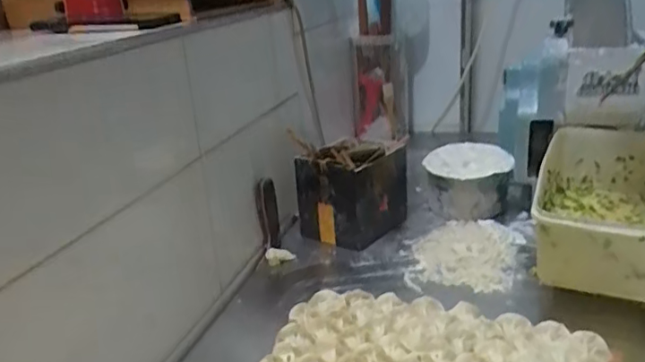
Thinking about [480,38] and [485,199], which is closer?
[485,199]

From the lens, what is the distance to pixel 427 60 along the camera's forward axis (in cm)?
134.9

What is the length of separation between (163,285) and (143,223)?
125 millimetres

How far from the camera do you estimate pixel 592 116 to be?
84.3cm

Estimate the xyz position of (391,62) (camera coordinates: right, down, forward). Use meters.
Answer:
(0.153, -0.265, 1.280)

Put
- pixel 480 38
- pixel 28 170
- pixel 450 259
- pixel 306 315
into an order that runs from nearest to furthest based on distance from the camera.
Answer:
pixel 28 170 → pixel 306 315 → pixel 450 259 → pixel 480 38

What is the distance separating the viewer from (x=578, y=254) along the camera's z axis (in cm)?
61.1

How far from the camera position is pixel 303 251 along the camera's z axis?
0.906 metres

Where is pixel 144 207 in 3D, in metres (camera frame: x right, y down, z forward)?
(-0.194, 0.029, 0.626)

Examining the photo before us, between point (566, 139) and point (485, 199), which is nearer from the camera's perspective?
point (566, 139)

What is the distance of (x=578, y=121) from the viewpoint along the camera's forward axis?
852 mm

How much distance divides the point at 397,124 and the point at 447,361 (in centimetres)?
83.8

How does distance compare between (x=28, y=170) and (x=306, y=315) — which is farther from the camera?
(x=306, y=315)

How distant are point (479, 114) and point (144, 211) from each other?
1.071m

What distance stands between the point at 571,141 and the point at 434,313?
15.09 inches

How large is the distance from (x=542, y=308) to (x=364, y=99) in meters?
0.649

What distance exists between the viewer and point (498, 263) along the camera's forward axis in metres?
0.809

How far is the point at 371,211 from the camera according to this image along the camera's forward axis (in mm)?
906

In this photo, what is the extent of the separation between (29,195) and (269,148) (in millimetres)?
362

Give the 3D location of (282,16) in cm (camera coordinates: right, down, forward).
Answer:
(-6.5, -26.7, 93.3)

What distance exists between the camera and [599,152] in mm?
854

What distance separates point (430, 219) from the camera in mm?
960

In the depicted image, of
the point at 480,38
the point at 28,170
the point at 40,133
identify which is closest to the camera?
the point at 40,133
